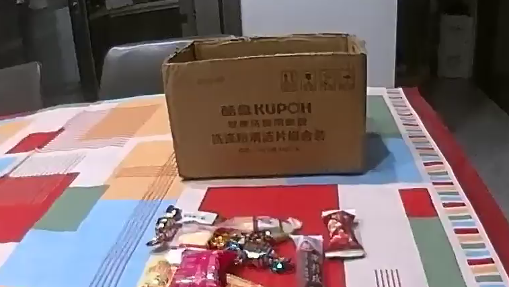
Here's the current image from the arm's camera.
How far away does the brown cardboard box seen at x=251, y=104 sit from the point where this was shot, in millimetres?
approximately 456 millimetres
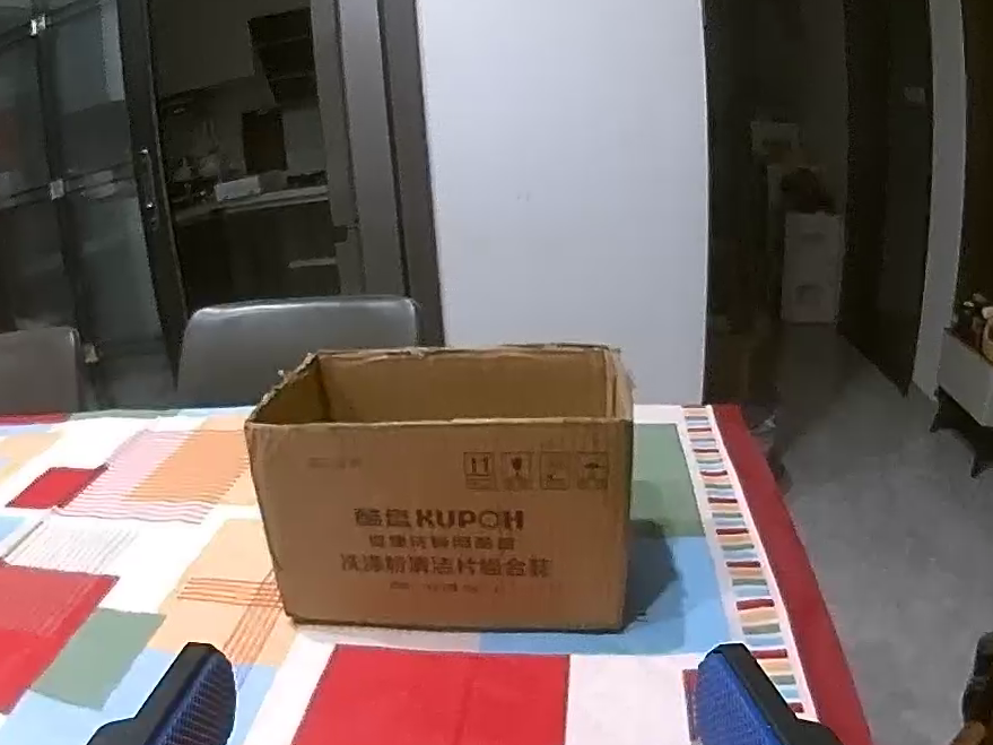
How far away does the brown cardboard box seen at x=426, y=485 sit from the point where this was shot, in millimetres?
approximately 403 millimetres
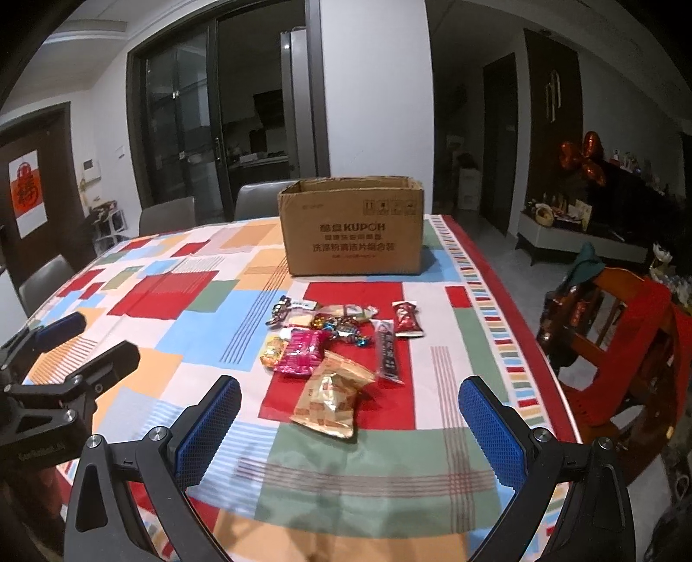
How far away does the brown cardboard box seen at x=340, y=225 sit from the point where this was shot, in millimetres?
approximately 410 millimetres
